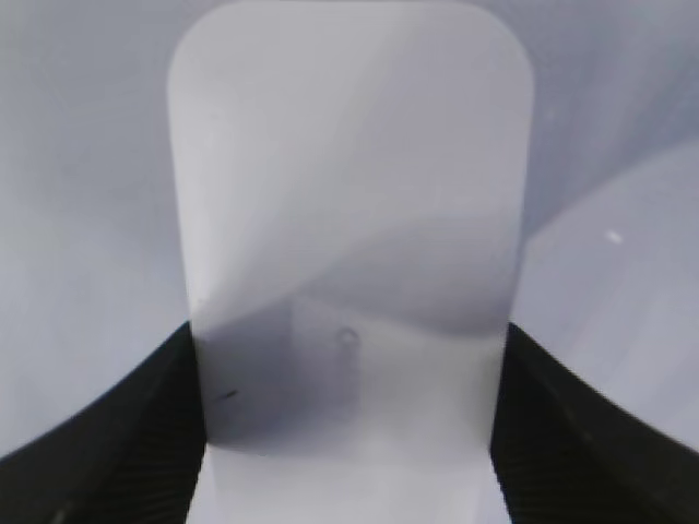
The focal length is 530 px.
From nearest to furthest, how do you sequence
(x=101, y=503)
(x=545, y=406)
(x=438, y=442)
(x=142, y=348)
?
(x=101, y=503) < (x=545, y=406) < (x=438, y=442) < (x=142, y=348)

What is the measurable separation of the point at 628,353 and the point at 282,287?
15.1 cm

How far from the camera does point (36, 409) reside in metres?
0.189

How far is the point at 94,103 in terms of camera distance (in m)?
0.149

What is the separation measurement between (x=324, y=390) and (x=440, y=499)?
0.131 feet

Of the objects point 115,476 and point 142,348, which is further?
point 142,348

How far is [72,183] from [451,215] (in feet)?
0.391

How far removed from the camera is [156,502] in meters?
0.086

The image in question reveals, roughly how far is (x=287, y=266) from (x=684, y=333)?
0.534 feet

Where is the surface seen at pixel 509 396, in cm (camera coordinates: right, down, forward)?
(3.0, 3.0, 10.3)

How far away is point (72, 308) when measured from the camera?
175 mm

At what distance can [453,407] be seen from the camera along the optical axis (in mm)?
108

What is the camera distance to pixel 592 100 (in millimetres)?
155

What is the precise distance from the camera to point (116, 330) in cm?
17.8

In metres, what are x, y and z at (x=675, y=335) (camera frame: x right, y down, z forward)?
(0.114, 0.033, 0.191)

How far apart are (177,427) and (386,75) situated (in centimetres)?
7.0

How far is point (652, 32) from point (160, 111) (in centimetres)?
13.7

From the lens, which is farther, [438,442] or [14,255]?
[14,255]

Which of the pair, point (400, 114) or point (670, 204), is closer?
point (400, 114)

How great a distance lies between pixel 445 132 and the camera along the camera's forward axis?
88 millimetres

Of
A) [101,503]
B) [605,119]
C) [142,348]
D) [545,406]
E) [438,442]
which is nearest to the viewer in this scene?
[101,503]

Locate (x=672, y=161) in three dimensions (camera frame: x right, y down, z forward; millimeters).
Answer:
(97, -25, 164)

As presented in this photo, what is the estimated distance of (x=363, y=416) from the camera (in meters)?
0.108
